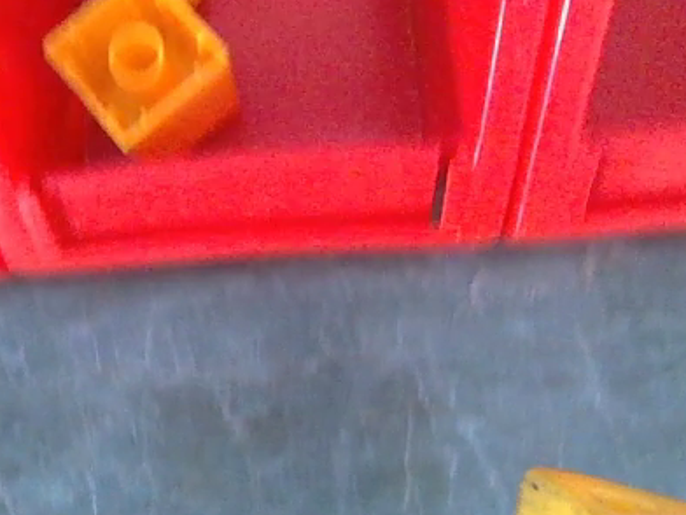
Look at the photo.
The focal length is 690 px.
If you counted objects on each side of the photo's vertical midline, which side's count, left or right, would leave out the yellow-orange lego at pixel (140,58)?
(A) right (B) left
A
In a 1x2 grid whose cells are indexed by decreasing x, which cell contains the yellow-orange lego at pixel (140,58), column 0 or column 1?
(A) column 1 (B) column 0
A
